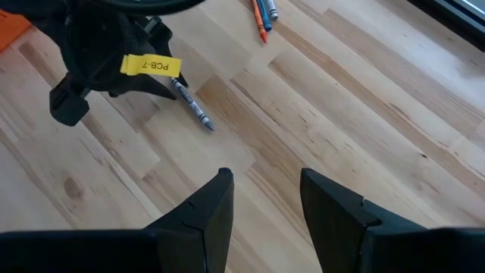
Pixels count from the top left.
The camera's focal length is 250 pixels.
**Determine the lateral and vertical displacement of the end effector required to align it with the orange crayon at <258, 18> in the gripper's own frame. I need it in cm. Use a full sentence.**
It's 0.4 cm right and 8.8 cm up in the gripper's frame.

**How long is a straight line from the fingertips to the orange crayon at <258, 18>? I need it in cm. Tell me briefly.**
Approximately 27.3 cm.

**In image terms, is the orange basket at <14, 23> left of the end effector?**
yes

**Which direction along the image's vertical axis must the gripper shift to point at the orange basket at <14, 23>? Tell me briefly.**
It's up.

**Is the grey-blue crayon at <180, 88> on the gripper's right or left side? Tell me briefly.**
left

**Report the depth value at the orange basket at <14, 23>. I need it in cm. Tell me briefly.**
I'd estimate 34.2 cm.

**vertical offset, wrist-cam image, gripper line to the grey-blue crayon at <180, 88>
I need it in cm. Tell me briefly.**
Target offset 0.3 cm up.

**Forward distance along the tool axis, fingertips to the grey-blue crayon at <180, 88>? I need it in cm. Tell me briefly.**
Looks like 21.9 cm.

